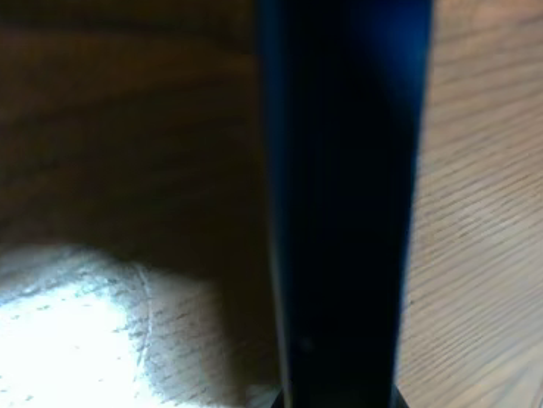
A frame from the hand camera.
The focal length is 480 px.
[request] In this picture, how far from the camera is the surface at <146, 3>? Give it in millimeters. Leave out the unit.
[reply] 86
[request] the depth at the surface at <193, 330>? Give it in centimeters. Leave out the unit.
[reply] 11.7
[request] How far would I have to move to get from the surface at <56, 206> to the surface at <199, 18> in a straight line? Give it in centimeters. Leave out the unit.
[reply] 4.3
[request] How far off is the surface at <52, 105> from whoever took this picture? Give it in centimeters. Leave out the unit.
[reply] 8.5
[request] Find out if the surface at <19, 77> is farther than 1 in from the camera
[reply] yes
